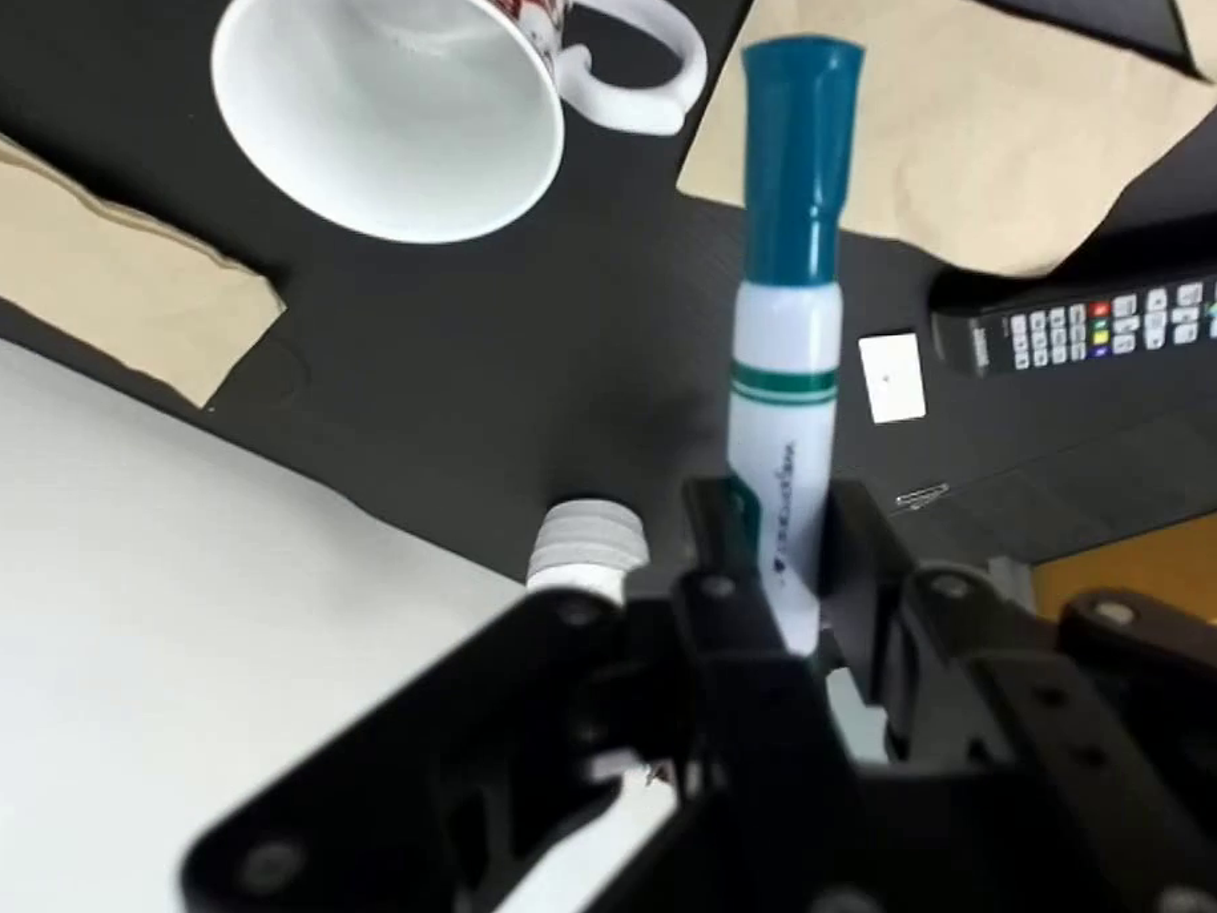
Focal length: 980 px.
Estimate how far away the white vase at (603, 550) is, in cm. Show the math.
Actual span: about 7.3 cm
Edges: (535, 540), (648, 557)
Apparent span = sqrt((648 - 535)^2 + (557 - 540)^2) = 114 px
Distance from the camera = focal length * actual span / apparent span = 980 * 7.3 / 114 = 62.8 cm
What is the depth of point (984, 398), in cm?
50.5
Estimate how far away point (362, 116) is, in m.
0.30
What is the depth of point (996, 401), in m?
0.51
